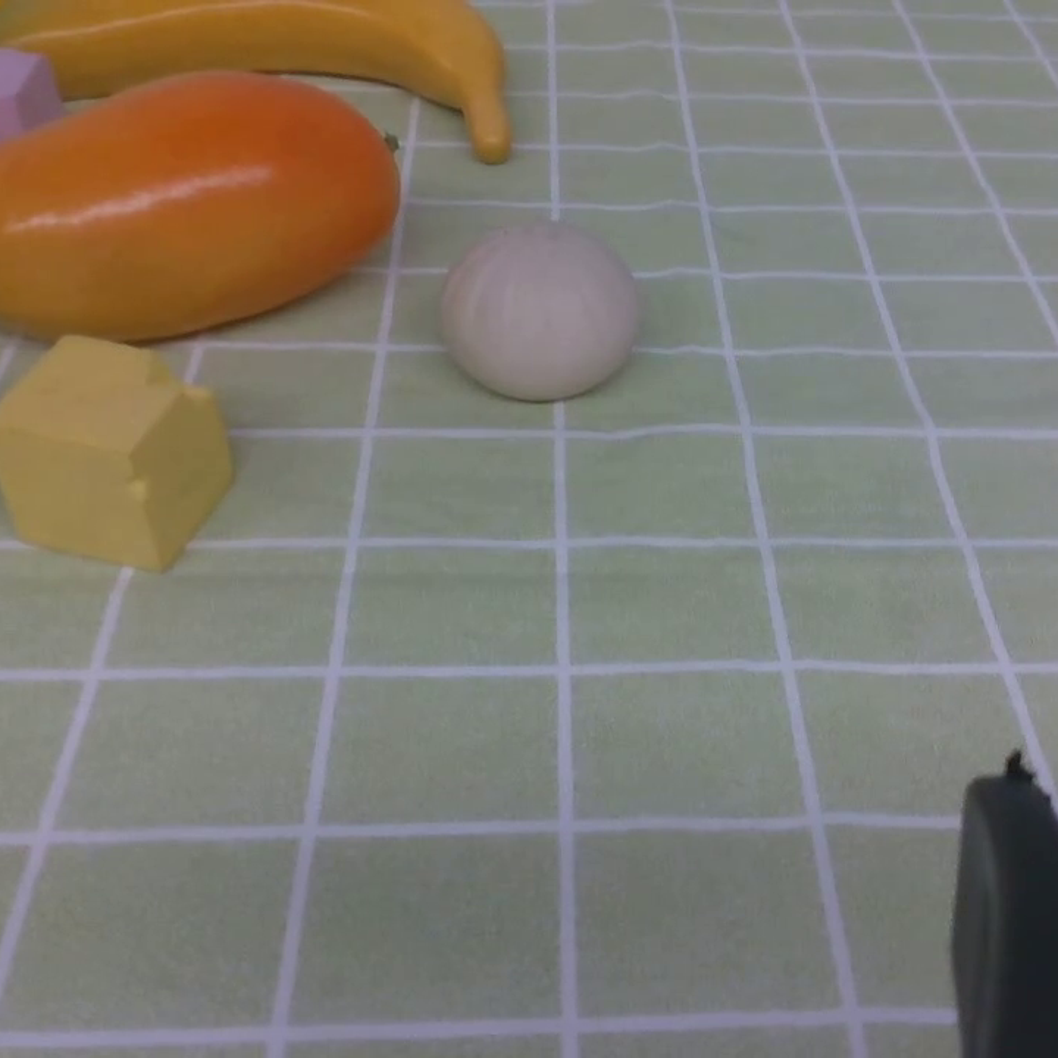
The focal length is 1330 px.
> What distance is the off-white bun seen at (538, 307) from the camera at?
32.5 cm.
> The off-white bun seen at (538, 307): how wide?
5.1 cm.
